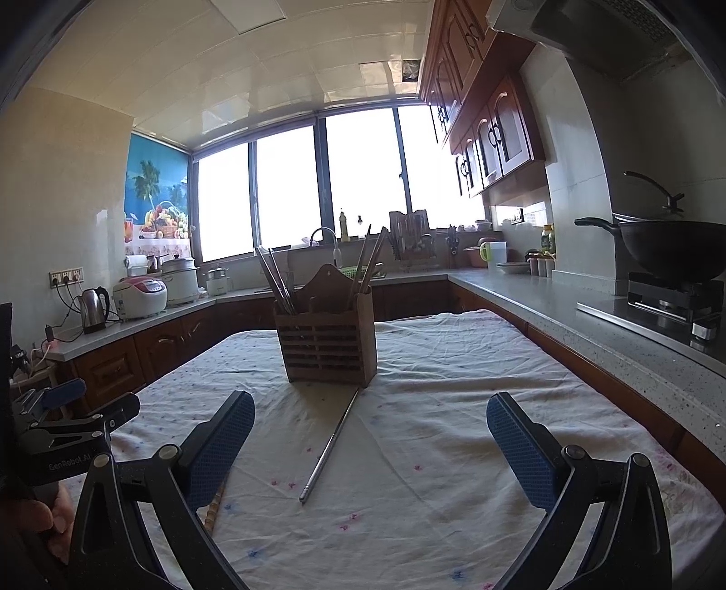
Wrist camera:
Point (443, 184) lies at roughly 2045mm from the camera.
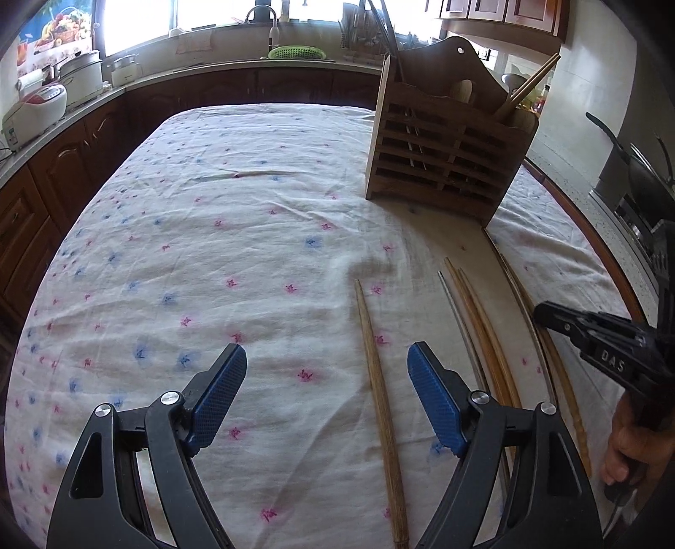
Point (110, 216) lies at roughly 193mm from the camera.
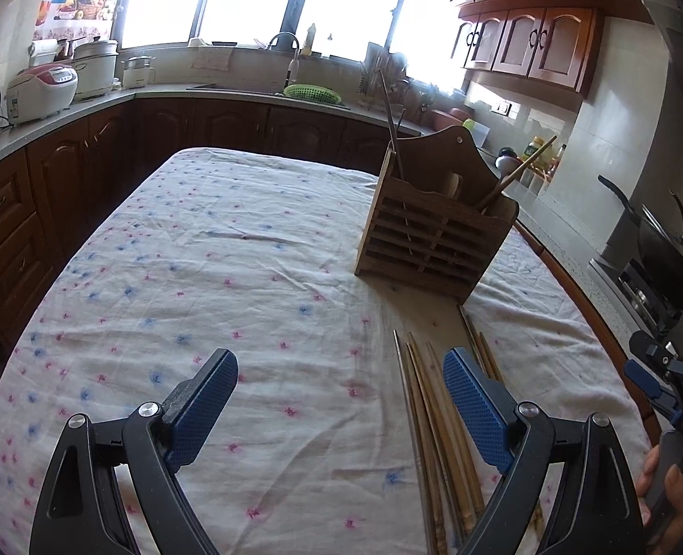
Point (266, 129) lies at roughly 1150mm from the camera.
